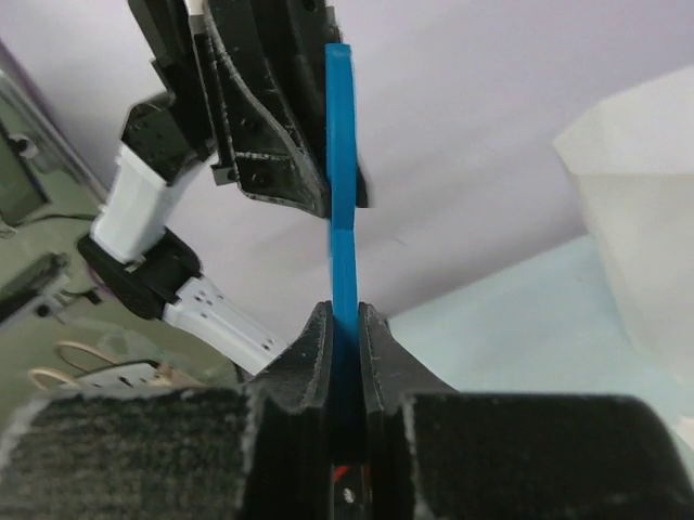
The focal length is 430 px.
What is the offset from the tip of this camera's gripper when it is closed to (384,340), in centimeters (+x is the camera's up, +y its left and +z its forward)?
(-0.2, -0.9, -4.4)

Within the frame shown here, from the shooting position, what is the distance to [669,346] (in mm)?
442

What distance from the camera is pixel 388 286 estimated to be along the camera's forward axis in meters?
0.865

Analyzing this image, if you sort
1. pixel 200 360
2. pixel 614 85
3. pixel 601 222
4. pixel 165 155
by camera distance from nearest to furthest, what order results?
pixel 165 155 → pixel 601 222 → pixel 614 85 → pixel 200 360

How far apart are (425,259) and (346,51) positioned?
716 mm

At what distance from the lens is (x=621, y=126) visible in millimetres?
473

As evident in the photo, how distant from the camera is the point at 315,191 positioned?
19.3 cm

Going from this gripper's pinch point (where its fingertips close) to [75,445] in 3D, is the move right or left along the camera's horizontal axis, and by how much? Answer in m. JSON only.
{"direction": "left", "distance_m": 0.020}

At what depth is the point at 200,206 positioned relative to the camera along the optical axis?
2.565ft

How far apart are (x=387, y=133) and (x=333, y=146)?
0.621 m

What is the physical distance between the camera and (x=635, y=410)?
3.4 centimetres

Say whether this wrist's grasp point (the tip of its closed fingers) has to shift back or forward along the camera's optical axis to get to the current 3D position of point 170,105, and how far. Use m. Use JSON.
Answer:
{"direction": "forward", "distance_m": 0.174}

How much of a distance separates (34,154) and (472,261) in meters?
0.777

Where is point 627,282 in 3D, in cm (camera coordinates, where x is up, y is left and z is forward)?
(-1.9, -27.5, 41.9)

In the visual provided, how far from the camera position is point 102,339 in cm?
84.0

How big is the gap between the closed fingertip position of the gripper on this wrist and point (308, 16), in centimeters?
16.2

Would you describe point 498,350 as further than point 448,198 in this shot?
No

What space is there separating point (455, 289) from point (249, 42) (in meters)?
0.668

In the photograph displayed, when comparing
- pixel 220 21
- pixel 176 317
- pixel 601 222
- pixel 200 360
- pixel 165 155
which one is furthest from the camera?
pixel 200 360

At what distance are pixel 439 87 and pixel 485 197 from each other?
0.702 feet

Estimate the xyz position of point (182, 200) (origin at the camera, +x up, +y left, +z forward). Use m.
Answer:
(0.114, 0.310, 0.775)

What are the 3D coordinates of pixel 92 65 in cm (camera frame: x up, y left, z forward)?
(30.4, 39.9, 64.5)

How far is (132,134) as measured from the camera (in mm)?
352

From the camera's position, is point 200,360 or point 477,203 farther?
point 200,360

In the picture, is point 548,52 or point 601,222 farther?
point 548,52

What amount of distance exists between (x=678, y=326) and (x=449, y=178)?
16.93 inches

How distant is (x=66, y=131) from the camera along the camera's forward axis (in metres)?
0.692
